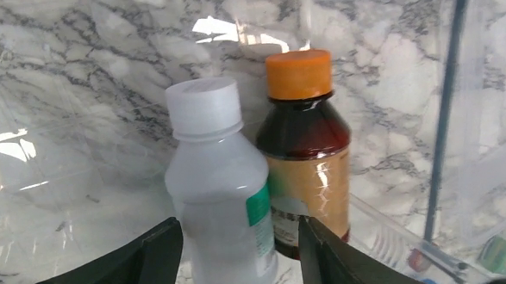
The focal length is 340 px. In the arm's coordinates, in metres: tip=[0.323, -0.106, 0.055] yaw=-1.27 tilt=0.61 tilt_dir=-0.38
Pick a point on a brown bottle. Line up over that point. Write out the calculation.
Brown bottle: pixel (302, 138)
Spot straight below the gripper: (239, 223)
Error right in the picture ≈ 0.031 m
Error up in the picture ≈ 0.034 m
Picture right, in the arm's axes = (cos(yaw), sin(yaw)) = (cos(-1.27), sin(-1.27)) = (0.296, -0.955)
Picture up, in the arm's axes = (-sin(yaw), cos(yaw)) = (0.955, 0.296)
Move = error right × picture right + error up × picture up = 0.031 × (0.296, -0.955) + 0.034 × (0.955, 0.296) = (0.042, -0.020) m
New position = tip + move = (0.323, -0.106) + (0.042, -0.020) = (0.365, -0.126) m
Length of the move = √(0.042² + (-0.020)²) = 0.047 m
Lined up before the move (within 0.02 m)? 0.047 ≥ 0.02, so no
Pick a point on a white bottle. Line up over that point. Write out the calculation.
White bottle: pixel (216, 173)
Spot straight below the gripper: (239, 223)
Error right in the picture ≈ -0.009 m
Error up in the picture ≈ 0.026 m
Picture right, in the arm's axes = (cos(yaw), sin(yaw)) = (cos(-1.27), sin(-1.27)) = (0.296, -0.955)
Picture up, in the arm's axes = (-sin(yaw), cos(yaw)) = (0.955, 0.296)
Move = error right × picture right + error up × picture up = -0.009 × (0.296, -0.955) + 0.026 × (0.955, 0.296) = (0.022, 0.016) m
New position = tip + move = (0.323, -0.106) + (0.022, 0.016) = (0.345, -0.090) m
Length of the move = √(0.022² + 0.016²) = 0.027 m
Lined up before the move (within 0.02 m)? 0.027 ≥ 0.02, so no
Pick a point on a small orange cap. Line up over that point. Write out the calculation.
Small orange cap: pixel (299, 74)
Spot straight below the gripper: (239, 223)
Error right in the picture ≈ 0.029 m
Error up in the picture ≈ 0.061 m
Picture right, in the arm's axes = (cos(yaw), sin(yaw)) = (cos(-1.27), sin(-1.27)) = (0.296, -0.955)
Picture up, in the arm's axes = (-sin(yaw), cos(yaw)) = (0.955, 0.296)
Move = error right × picture right + error up × picture up = 0.029 × (0.296, -0.955) + 0.061 × (0.955, 0.296) = (0.067, -0.010) m
New position = tip + move = (0.323, -0.106) + (0.067, -0.010) = (0.390, -0.116) m
Length of the move = √(0.067² + (-0.010)²) = 0.068 m
Lined up before the move (within 0.02 m)? 0.068 ≥ 0.02, so no
